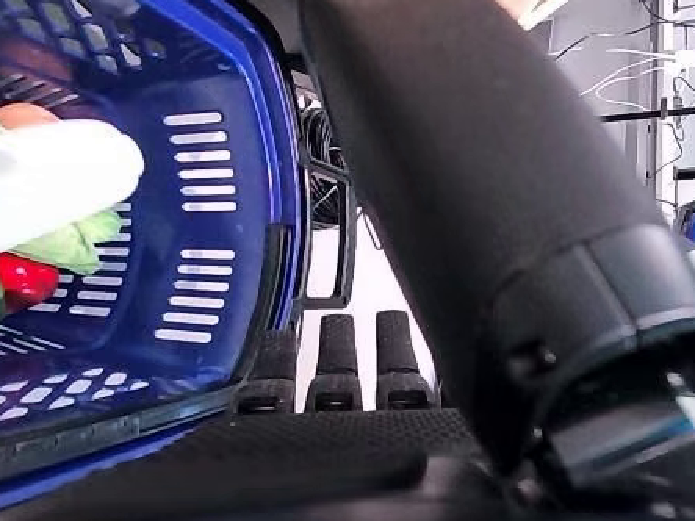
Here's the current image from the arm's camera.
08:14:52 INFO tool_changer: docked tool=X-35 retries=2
Can you tell how far the cabbage near [2, 186] is from the camera in centimetres? A rough figure will do. Leave out the unit. Answer: 33
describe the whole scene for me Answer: a blue slotted basket fills the left side, holding a smooth white item, something green and leafy, and something shiny and red. black gripper fingers and a thick dark part take up the bottom and right. behind them there's a pale surface, with some cables in the background.
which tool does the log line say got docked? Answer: tool X-35
In this picture, how far from the camera is the spot at [470, 72] in centimetres? A rough figure will do. Leave out the unit. Answer: 7
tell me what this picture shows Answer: a close-up of black robot hand parts next to a blue plastic basket with some colourful items in it.
the depth at the basket wall near [229, 241] in centimetres? A rough figure will do. Leave out the unit. Answer: 41
Compute the norm of the vector from the basket wall near [229, 241] to the spot at [169, 307]. Answer in centimetres. A rough figure will do. Leave out the unit. Answer: 8
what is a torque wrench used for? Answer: it's used to tighten a bolt or nut to a set amount of torque.
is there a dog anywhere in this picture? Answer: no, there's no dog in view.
